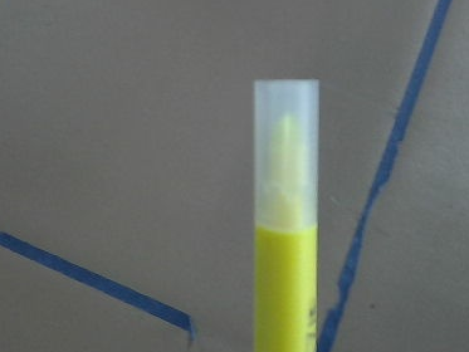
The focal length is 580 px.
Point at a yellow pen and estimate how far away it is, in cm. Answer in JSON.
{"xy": [286, 104], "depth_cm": 12.4}
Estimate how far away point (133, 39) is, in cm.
52.2
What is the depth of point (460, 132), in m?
0.43
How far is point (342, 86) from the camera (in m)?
0.46
